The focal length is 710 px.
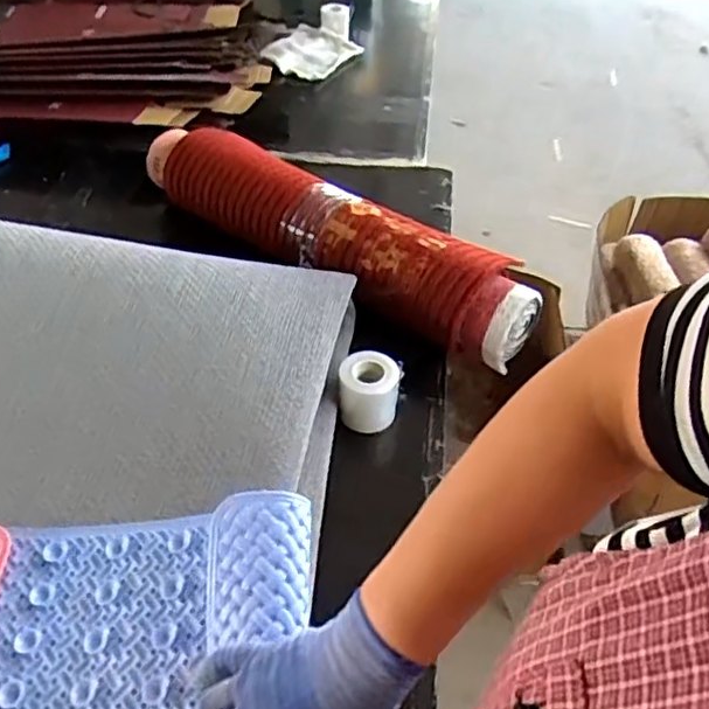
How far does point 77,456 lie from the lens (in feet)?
2.181

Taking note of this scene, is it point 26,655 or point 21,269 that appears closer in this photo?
point 26,655

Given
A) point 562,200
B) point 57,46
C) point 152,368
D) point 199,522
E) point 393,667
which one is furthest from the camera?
point 562,200

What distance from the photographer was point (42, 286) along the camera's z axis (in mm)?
730

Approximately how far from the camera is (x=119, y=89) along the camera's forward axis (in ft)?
3.474

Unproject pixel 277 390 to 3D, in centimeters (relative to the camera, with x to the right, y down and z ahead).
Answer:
(-7.5, 3.5, 68.9)

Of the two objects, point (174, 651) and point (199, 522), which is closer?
point (174, 651)

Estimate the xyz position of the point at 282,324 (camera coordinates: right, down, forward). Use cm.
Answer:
(-7.5, -3.2, 73.5)

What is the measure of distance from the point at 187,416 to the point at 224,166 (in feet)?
1.209

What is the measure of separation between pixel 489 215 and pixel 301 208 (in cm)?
145.9

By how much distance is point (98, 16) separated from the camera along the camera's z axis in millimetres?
1423

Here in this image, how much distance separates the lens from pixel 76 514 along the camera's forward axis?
63.9cm

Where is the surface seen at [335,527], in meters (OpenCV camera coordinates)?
(-0.022, 0.203, 0.846)

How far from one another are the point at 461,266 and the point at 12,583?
53.5 centimetres

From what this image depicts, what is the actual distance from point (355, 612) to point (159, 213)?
0.742m

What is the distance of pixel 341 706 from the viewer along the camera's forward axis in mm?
433

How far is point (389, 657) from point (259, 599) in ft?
0.432

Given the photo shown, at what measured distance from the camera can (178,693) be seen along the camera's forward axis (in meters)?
0.529

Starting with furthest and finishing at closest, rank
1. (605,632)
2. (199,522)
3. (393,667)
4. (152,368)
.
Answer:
1. (152,368)
2. (199,522)
3. (393,667)
4. (605,632)

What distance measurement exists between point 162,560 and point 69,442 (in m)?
0.160

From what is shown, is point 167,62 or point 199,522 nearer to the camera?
point 199,522

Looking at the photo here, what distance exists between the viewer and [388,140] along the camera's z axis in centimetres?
119.7

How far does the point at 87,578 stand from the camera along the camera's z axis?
597 millimetres
